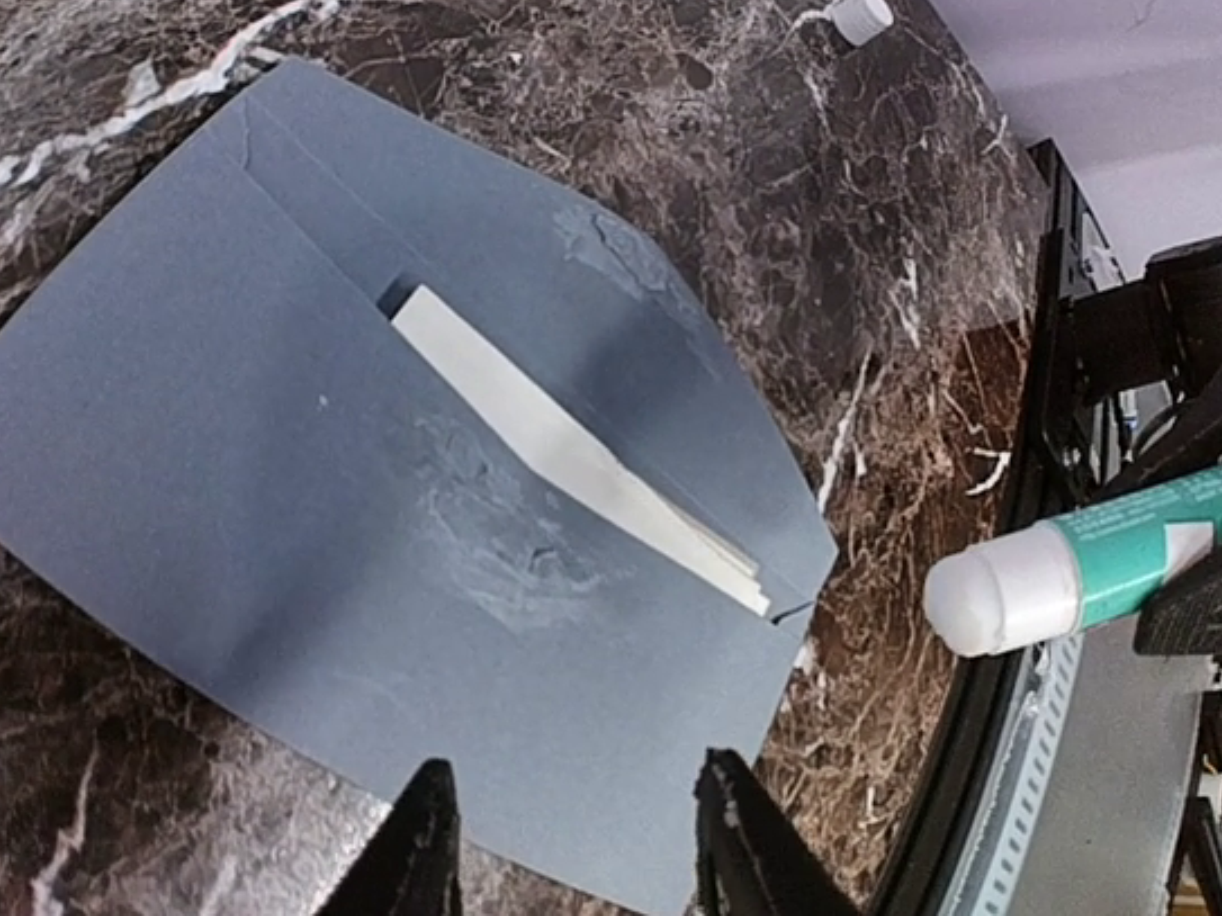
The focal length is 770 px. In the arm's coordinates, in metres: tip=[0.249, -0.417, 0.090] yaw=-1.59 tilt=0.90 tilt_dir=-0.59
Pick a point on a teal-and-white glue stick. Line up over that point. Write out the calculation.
Teal-and-white glue stick: pixel (1061, 577)
Going straight down, the gripper lands at: (383, 720)
Offset right in the image ≈ 0.078 m
Offset up in the image ≈ 0.023 m
Image right, in the arm's axes = (cos(yaw), sin(yaw)) = (cos(-1.59), sin(-1.59)) = (-0.019, -1.000)
Image up, in the arm's axes = (-sin(yaw), cos(yaw)) = (1.000, -0.019)
Move = offset right · image right + offset up · image up = 0.078 · (-0.019, -1.000) + 0.023 · (1.000, -0.019) = (0.022, -0.078) m
Goal = tip + move = (0.249, -0.417) + (0.022, -0.078) = (0.271, -0.495) m
Distance to move = √(0.022² + (-0.078)²) = 0.081 m
Lined up before the move (within 0.02 m)? 0.081 ≥ 0.02, so no
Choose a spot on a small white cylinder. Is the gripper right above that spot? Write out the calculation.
Small white cylinder: pixel (860, 16)
Going straight down, the gripper lands at: (383, 720)
Offset right in the image ≈ 0.208 m
Offset up in the image ≈ 0.289 m
Image right, in the arm's axes = (cos(yaw), sin(yaw)) = (cos(-1.59), sin(-1.59)) = (-0.019, -1.000)
Image up, in the arm's axes = (-sin(yaw), cos(yaw)) = (1.000, -0.019)
Move = offset right · image right + offset up · image up = 0.208 · (-0.019, -1.000) + 0.289 · (1.000, -0.019) = (0.285, -0.213) m
Goal = tip + move = (0.249, -0.417) + (0.285, -0.213) = (0.534, -0.630) m
Distance to move = √(0.285² + (-0.213)²) = 0.356 m
Lined up (within 0.02 m)? 0.356 ≥ 0.02, so no
